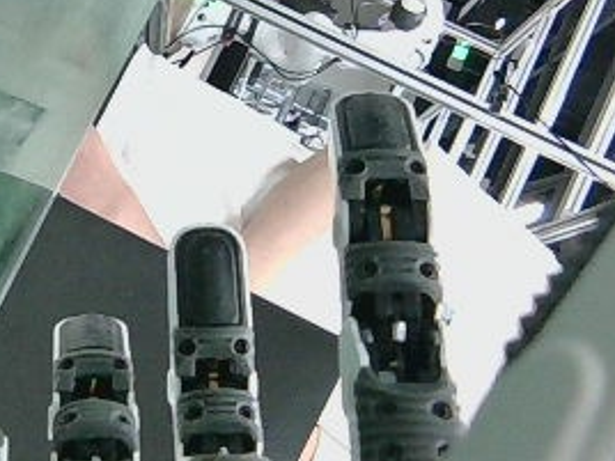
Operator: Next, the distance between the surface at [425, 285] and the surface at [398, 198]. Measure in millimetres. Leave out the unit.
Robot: 16
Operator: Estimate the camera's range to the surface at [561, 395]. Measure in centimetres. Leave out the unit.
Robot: 7.9
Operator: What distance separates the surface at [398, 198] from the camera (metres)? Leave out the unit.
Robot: 0.194
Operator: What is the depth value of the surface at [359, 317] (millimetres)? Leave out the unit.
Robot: 192
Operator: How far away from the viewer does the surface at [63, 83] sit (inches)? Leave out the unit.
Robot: 8.3
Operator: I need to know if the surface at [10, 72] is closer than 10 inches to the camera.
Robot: yes
